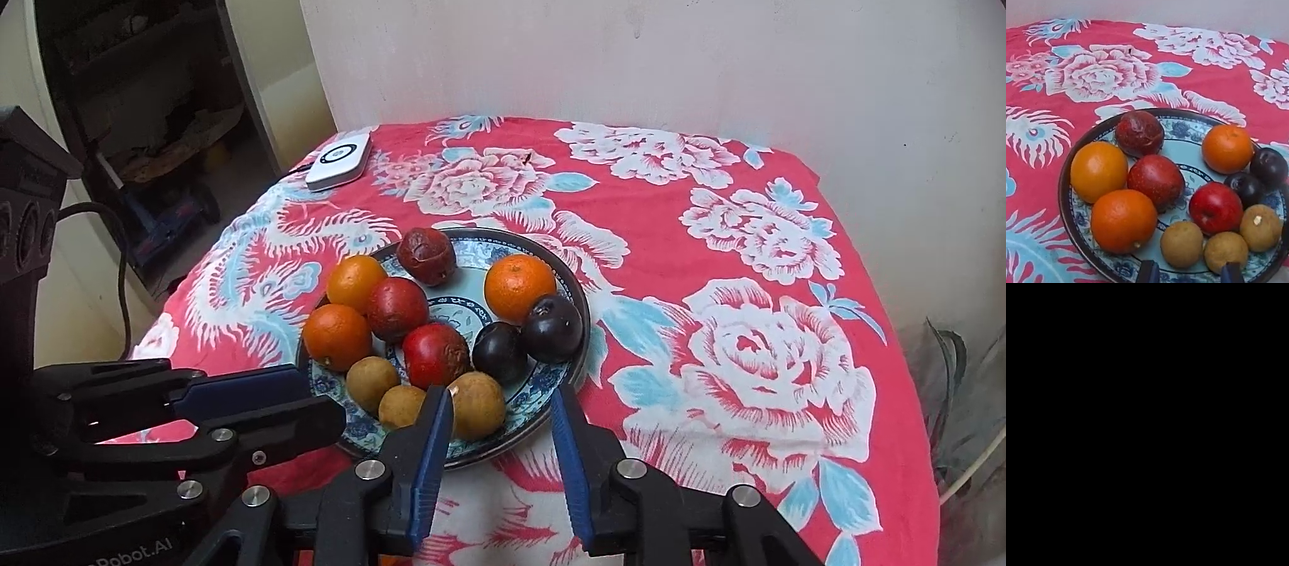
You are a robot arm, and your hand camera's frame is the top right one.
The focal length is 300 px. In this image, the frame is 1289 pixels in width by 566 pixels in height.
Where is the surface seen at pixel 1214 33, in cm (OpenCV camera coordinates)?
(9.1, -15.8, 40.5)

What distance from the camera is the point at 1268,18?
420mm

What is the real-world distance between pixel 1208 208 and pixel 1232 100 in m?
0.162

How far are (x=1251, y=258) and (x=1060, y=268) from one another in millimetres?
109

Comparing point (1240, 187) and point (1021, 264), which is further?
point (1240, 187)

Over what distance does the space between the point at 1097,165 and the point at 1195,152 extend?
8.4cm

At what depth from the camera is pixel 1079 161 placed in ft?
0.529

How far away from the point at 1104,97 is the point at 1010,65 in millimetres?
116

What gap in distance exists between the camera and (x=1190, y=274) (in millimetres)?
146

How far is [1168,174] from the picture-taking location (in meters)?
0.163

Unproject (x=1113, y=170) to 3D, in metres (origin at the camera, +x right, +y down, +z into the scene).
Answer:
(-0.018, 0.015, 0.160)

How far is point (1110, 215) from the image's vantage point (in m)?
0.136

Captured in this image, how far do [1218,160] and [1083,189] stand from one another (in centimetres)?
8.8

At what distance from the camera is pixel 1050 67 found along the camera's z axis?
11.29 inches

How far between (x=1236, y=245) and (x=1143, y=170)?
0.064 meters

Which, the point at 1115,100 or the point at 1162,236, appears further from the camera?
the point at 1115,100

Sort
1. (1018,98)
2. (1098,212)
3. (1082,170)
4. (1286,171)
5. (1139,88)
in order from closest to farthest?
(1098,212) < (1082,170) < (1286,171) < (1018,98) < (1139,88)

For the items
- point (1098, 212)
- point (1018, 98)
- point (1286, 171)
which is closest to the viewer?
point (1098, 212)

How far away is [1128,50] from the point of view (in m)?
0.329

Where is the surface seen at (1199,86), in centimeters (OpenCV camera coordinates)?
(5.0, -5.6, 29.3)

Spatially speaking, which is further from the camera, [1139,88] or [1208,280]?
[1139,88]

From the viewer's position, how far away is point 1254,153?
19.4 cm

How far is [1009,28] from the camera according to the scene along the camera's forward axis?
0.345m
